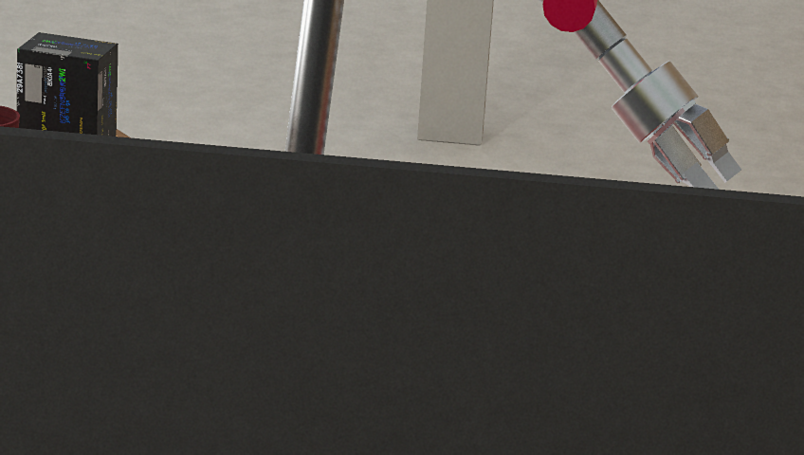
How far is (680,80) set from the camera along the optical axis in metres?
2.822

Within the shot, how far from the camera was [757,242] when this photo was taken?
2.287m

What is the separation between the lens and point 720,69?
6501 millimetres

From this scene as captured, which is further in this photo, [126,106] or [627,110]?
[126,106]

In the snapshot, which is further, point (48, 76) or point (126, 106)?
point (126, 106)

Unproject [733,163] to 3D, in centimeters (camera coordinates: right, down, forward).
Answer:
(36.1, -7.0, 279.8)

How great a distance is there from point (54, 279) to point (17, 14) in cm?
429.0

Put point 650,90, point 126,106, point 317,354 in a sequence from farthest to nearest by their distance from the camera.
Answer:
point 126,106 → point 650,90 → point 317,354

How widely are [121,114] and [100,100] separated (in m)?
3.011

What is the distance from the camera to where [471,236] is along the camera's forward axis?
7.570 feet

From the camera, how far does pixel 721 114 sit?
618.6cm

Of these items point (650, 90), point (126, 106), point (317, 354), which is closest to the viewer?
point (317, 354)

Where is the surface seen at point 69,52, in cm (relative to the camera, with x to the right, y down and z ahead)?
(-37.8, -19.9, 292.0)

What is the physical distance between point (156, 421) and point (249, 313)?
0.476 feet

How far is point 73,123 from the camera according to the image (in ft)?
9.642

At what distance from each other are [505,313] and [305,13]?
62.2 centimetres

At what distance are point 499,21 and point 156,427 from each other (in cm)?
444.0

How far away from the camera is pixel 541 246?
2306mm

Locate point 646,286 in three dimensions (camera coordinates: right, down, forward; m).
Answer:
(0.220, 0.053, 2.312)

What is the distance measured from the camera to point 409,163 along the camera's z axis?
2.304 metres

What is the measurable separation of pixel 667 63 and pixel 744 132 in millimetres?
3293

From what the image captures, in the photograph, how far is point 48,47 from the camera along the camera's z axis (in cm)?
293.1
